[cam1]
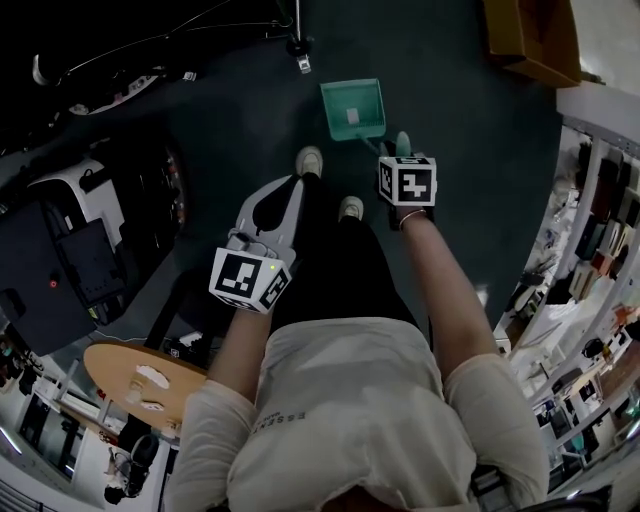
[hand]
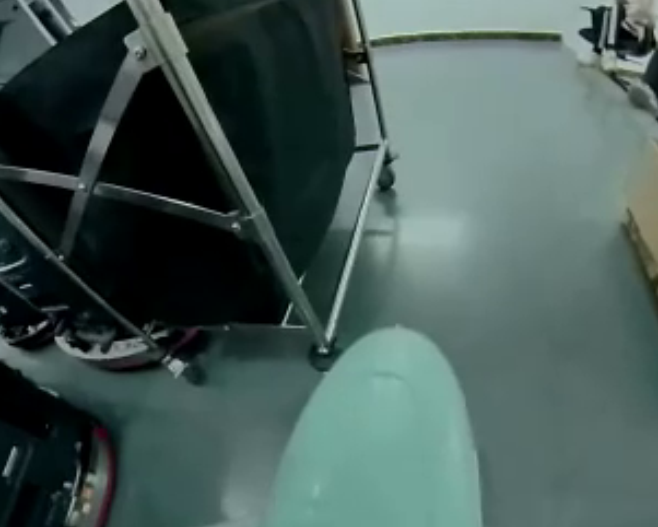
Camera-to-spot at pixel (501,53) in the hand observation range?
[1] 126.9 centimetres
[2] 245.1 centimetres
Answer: [2]
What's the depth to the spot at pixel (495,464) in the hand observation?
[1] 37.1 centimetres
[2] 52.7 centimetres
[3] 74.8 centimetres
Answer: [2]
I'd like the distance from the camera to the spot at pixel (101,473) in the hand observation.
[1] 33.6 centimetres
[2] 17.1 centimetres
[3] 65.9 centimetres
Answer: [3]
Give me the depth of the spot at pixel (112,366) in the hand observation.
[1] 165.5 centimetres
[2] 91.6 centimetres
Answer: [2]
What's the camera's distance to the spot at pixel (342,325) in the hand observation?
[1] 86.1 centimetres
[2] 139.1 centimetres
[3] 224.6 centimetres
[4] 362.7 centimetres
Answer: [1]
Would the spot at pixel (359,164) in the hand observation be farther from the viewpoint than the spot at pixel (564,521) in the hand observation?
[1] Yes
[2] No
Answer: [1]
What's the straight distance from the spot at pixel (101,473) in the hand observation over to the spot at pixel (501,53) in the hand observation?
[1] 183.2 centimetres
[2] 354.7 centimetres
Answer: [2]
